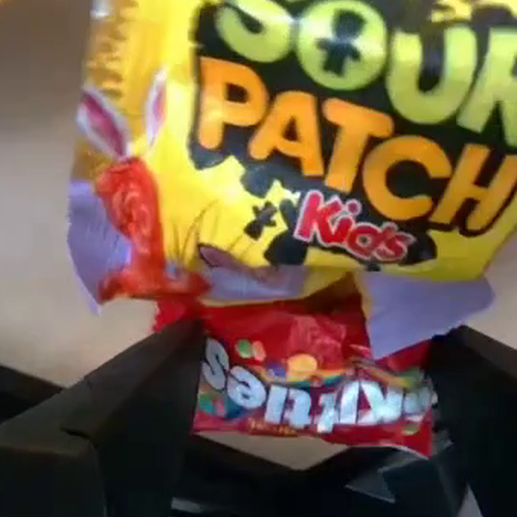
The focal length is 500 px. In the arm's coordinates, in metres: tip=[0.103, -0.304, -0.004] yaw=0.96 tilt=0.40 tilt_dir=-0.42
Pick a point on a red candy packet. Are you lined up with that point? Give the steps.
Red candy packet: at (310, 389)
Where the gripper would land: (321, 343)
Error right in the picture ≈ -0.004 m
Error up in the picture ≈ 0.002 m
Picture right, in the arm's axes = (cos(yaw), sin(yaw)) = (cos(0.96), sin(0.96)) = (0.574, 0.819)
Picture up, in the arm's axes = (-sin(yaw), cos(yaw)) = (-0.819, 0.574)
Move = error right × picture right + error up × picture up = -0.004 × (0.574, 0.819) + 0.002 × (-0.819, 0.574) = (-0.004, -0.002) m
Goal = tip + move = (0.103, -0.304) + (-0.004, -0.002) = (0.099, -0.306) m
Length of the move = √((-0.004)² + (-0.002)²) = 0.004 m
Lined up (within 0.02 m)? 0.004 < 0.02, so yes
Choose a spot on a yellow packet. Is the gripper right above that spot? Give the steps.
Yellow packet: at (397, 116)
Where the gripper would land: (321, 343)
Error right in the picture ≈ 0.003 m
Error up in the picture ≈ 0.062 m
Picture right, in the arm's axes = (cos(yaw), sin(yaw)) = (cos(0.96), sin(0.96)) = (0.574, 0.819)
Picture up, in the arm's axes = (-sin(yaw), cos(yaw)) = (-0.819, 0.574)
Move = error right × picture right + error up × picture up = 0.003 × (0.574, 0.819) + 0.062 × (-0.819, 0.574) = (-0.049, 0.038) m
Goal = tip + move = (0.103, -0.304) + (-0.049, 0.038) = (0.054, -0.266) m
Length of the move = √((-0.049)² + 0.038²) = 0.062 m
Lined up (within 0.02 m)? 0.062 ≥ 0.02, so no
